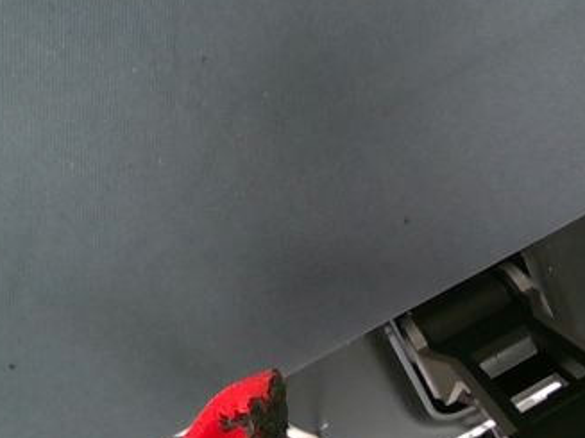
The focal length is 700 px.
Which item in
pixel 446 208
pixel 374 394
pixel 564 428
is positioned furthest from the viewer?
pixel 374 394

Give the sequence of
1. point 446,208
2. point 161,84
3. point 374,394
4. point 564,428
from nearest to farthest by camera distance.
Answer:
point 161,84
point 446,208
point 564,428
point 374,394

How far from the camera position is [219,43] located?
0.178m

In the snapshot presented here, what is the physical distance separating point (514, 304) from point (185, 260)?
0.688 metres

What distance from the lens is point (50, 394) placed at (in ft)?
0.665

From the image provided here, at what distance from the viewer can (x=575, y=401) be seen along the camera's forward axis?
480mm

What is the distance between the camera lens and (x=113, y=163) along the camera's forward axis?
0.605 ft

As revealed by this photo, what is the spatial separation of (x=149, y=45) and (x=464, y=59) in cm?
8.1

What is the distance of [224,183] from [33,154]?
0.046m

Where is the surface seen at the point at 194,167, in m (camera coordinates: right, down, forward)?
(-0.025, -0.013, 0.187)

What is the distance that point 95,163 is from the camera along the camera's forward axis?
0.603 feet

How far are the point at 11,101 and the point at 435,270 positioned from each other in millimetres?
120

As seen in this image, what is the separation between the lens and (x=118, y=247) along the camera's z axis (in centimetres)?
19.2

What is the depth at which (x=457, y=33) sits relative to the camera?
0.185 meters

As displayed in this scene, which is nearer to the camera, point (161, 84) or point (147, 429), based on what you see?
point (161, 84)

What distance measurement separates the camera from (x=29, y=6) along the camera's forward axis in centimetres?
17.0

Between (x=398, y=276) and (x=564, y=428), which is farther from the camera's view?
(x=564, y=428)

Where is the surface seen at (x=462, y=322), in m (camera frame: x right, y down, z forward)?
(0.205, 0.126, 0.821)

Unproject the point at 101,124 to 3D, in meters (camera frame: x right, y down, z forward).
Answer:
(-0.046, -0.023, 0.181)

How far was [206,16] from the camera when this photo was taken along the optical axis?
17.6cm

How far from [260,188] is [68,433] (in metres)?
0.089

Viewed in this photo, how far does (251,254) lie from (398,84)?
0.202 ft

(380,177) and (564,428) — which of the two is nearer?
(380,177)
